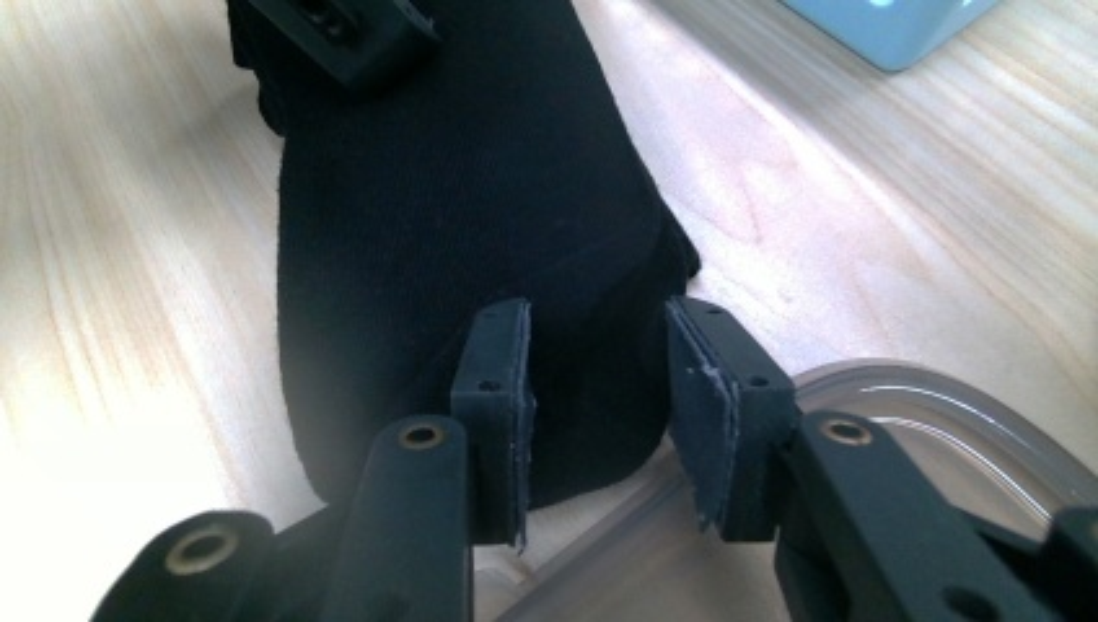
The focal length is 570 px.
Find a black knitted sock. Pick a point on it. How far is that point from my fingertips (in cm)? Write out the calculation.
Where the fingertips would meet: pixel (592, 343), depth ≈ 11.2 cm
Black knitted sock: pixel (470, 200), depth ≈ 11.6 cm
Forward = object depth − fingertip depth = 11.6 − 11.2 = 0.4 cm
Right of the fingertips ≈ -2.5 cm
Down from the fingertips ≈ -2.9 cm
Total distance = √(forward² + right² + down²) = √(0.4² + (-2.5)² + (-2.9)²) = 3.8 cm
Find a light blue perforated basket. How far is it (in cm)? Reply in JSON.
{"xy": [889, 29], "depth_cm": 13.4}
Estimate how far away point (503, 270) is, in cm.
10.5
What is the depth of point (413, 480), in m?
0.06
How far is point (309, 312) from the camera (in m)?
0.11
